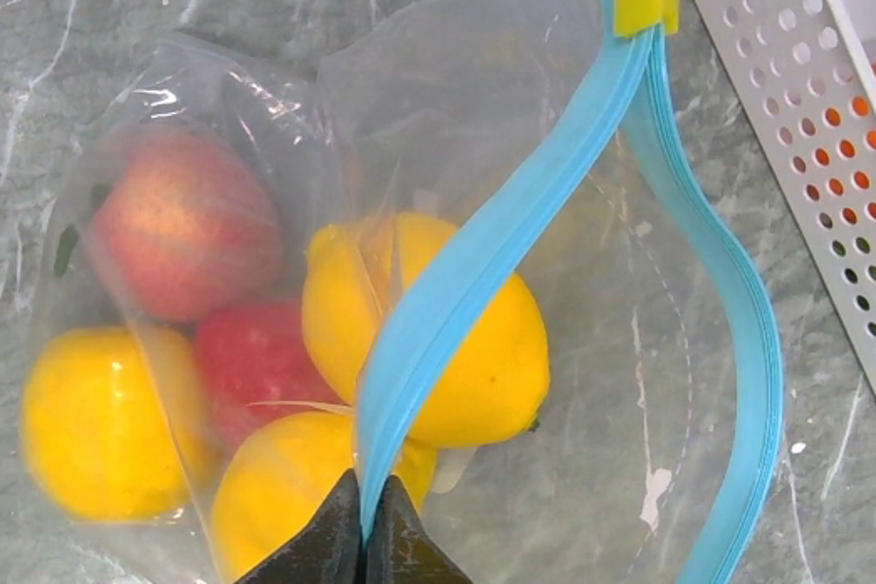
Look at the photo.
In image pixels, stepping by dx = x of the yellow lemon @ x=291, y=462 minus x of the yellow fruit @ x=108, y=470 moves you which way, right or left? Answer: Right.
If a visual-servo error is the yellow lemon's pixel position minus the yellow fruit @ x=108, y=470's, does the x part of that error point right or left? Answer: Right.
